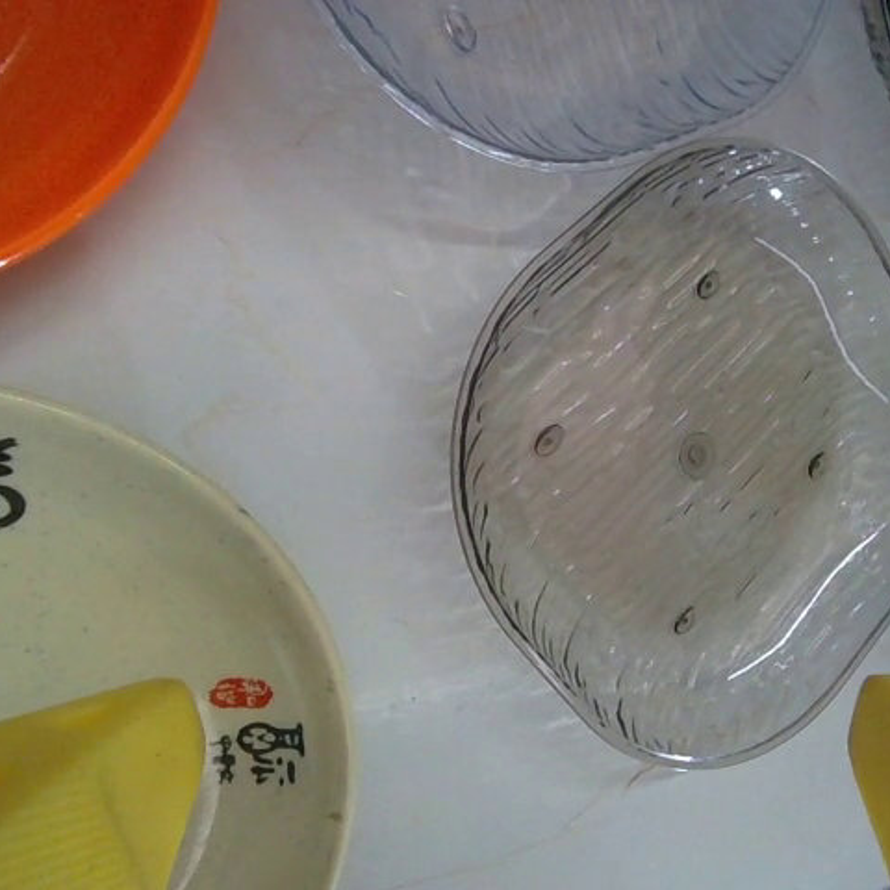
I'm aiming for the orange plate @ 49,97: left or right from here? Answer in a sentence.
To bring the tool in line with the orange plate @ 49,97, nudge it left.
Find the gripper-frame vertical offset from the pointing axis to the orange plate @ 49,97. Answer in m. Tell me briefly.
It's 0.072 m up.
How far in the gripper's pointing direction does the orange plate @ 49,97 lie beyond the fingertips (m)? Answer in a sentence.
The gripper's remaining advance to be level with the orange plate @ 49,97 is 0.064 m.
